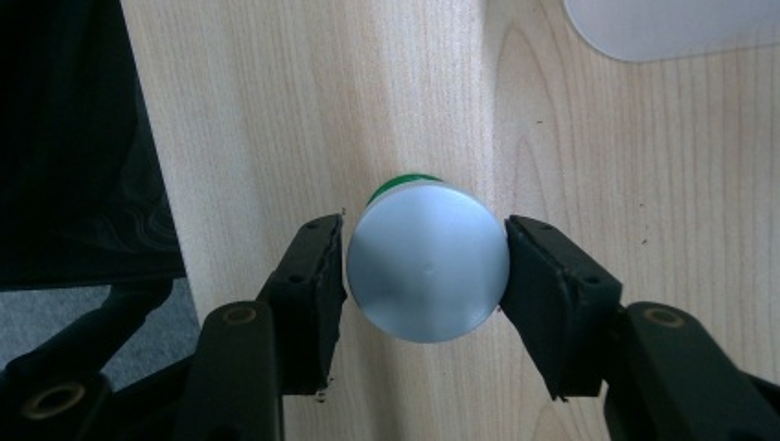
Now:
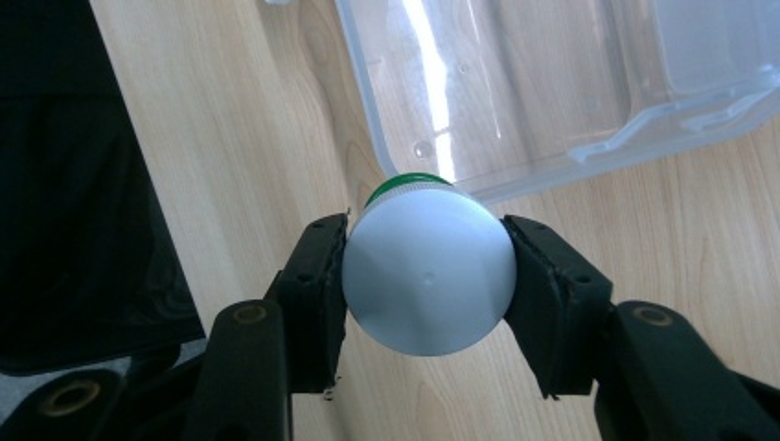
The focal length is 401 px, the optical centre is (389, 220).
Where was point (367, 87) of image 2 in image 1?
out of view
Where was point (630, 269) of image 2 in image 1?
out of view
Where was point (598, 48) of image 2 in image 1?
out of view
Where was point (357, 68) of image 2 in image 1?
out of view
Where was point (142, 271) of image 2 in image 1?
[117, 170]
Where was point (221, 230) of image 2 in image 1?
[233, 90]
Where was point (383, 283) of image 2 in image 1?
moved
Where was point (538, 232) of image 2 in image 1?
on the gripper
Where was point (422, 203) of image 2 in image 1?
moved
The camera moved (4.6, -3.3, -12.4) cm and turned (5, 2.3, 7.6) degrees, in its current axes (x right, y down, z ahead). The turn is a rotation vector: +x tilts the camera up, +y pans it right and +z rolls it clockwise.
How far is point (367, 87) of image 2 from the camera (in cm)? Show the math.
Same point in image 1: out of view, so can't triangulate
Depth by eye ≈ 26.4 cm
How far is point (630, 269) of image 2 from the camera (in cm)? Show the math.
Same point in image 1: out of view, so can't triangulate
Depth by eye ≈ 28.5 cm
